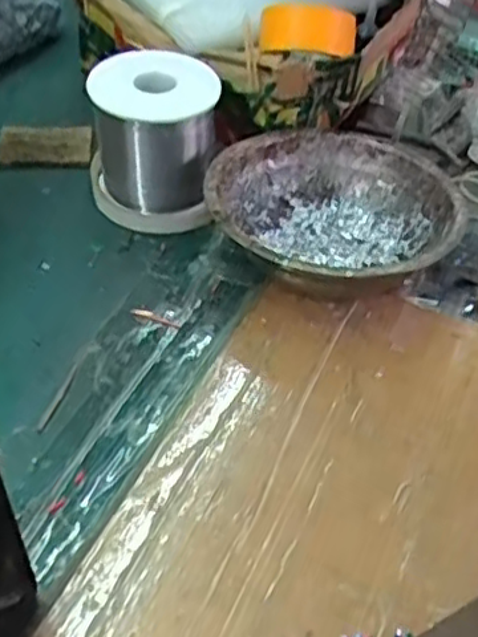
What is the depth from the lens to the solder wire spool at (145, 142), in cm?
41.0
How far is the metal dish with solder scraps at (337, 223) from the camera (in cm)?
39.8
